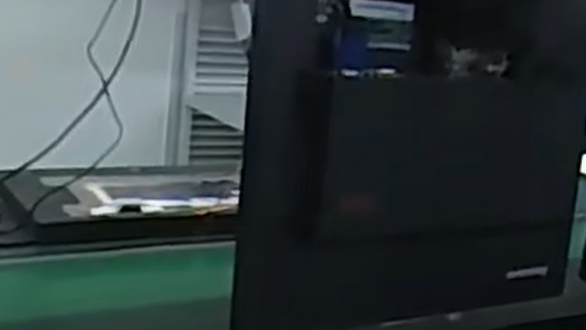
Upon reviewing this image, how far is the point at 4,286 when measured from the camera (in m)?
0.97

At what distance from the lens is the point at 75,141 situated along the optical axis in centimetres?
105.3

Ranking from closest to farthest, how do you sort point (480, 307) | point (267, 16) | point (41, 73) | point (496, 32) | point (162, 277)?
point (267, 16) → point (496, 32) → point (480, 307) → point (162, 277) → point (41, 73)

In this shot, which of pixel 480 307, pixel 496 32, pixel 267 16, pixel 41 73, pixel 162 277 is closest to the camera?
pixel 267 16

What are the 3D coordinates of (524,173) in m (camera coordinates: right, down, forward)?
(0.203, 0.007, 0.806)

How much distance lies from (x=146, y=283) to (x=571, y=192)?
1.476 ft

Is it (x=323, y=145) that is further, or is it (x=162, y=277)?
(x=162, y=277)

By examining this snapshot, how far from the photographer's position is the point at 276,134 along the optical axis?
713 millimetres

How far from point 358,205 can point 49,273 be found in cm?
40.2

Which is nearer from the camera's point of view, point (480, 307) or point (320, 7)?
point (320, 7)

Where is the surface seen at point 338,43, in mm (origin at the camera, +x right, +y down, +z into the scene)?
(35, -91, 701)

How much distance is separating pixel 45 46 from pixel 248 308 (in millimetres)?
1997

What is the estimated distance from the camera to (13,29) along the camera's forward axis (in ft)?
8.44

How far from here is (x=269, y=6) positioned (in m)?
0.69

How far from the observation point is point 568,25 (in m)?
0.81

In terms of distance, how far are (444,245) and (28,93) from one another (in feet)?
6.69

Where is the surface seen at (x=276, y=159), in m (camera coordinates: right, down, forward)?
(-0.012, -0.004, 0.716)

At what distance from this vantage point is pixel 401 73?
73.6cm

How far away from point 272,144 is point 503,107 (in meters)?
0.21

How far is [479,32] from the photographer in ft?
2.49

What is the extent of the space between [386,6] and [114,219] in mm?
474

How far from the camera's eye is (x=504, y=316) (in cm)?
87.1

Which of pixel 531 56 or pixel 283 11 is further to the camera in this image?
pixel 531 56
